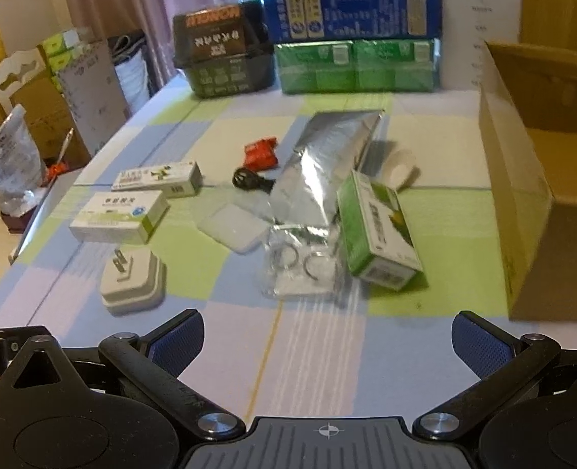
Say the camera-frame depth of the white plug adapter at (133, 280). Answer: 34.4 centimeters
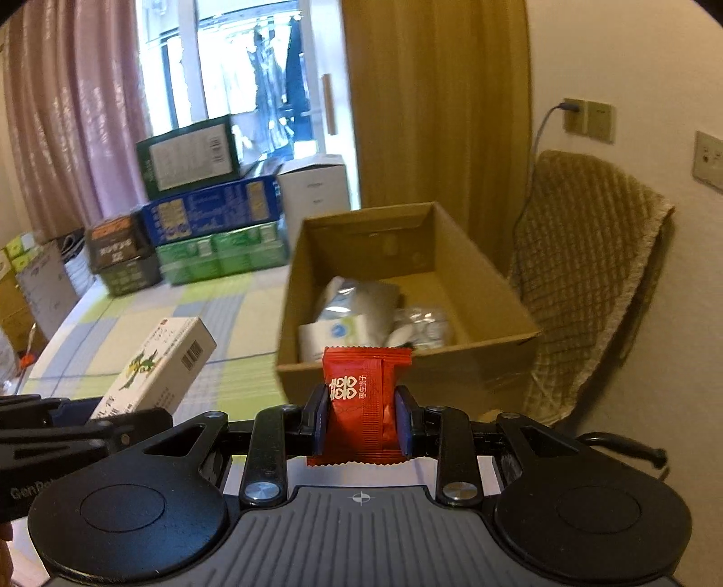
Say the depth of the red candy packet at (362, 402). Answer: 13.2 centimeters
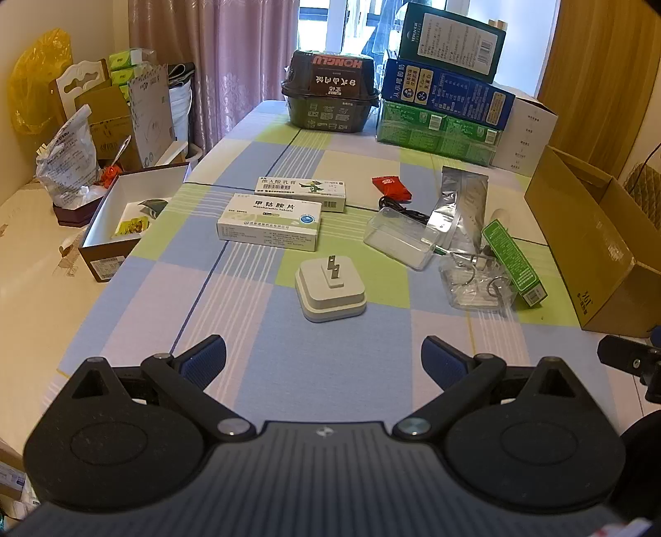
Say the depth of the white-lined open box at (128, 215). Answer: 78.3 centimeters
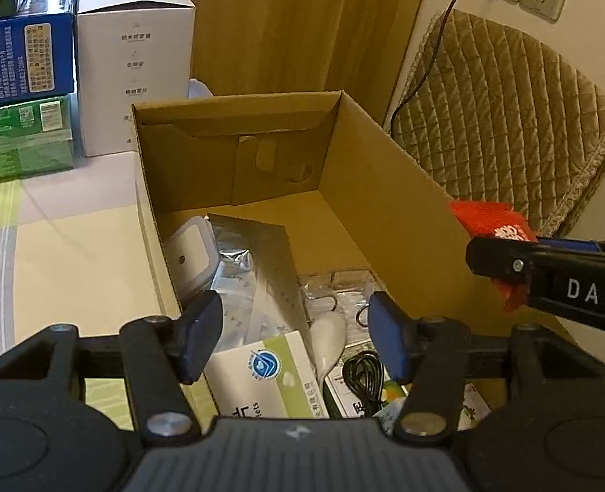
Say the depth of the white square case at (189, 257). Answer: 33.8 centimeters
